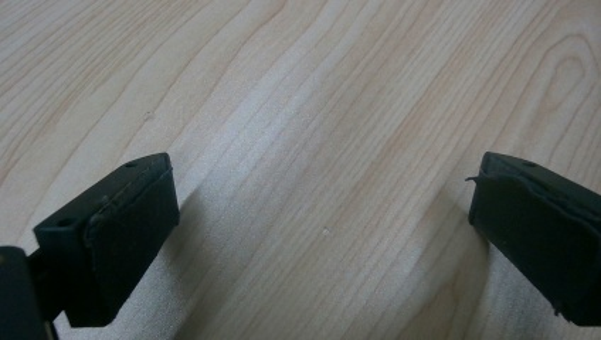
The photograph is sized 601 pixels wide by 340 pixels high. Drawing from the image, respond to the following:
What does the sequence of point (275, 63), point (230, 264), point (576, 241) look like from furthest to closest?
point (275, 63) > point (230, 264) > point (576, 241)

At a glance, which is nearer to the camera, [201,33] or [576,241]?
[576,241]

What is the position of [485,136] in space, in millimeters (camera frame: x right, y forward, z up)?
(64, 107, 12)

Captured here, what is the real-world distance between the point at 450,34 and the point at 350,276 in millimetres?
106

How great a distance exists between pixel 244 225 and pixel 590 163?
11.7 centimetres

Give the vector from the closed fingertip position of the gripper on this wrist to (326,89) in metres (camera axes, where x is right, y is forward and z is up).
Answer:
(0.000, 0.003, 0.032)

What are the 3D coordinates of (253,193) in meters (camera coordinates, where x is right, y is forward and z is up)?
(-0.015, 0.098, -0.007)

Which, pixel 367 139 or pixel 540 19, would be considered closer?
pixel 367 139

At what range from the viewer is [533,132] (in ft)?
0.35

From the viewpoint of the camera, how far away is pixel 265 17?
13.0 cm

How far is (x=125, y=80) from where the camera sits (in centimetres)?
11.7

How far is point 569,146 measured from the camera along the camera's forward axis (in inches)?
4.16

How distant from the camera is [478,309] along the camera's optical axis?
85 millimetres

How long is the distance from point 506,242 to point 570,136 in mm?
62

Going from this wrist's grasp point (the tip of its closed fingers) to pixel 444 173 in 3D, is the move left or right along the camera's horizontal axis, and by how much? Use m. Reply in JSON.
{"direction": "right", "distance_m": 0.037}

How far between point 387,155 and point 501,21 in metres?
0.09

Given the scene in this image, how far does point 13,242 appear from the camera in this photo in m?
0.09

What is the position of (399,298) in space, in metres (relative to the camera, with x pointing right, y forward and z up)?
(0.028, 0.086, -0.036)

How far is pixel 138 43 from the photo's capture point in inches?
4.90

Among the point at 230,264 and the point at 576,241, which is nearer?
the point at 576,241

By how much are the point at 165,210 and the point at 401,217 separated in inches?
2.69

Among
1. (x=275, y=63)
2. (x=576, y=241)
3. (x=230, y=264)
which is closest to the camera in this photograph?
(x=576, y=241)

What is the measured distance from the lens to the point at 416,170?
101 mm

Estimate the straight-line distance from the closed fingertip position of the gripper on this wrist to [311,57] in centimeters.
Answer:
4.8

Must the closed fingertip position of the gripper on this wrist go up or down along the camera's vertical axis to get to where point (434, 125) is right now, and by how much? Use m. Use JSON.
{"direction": "up", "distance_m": 0.018}

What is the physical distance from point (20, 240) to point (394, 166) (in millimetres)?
119

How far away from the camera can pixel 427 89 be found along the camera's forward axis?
0.376ft
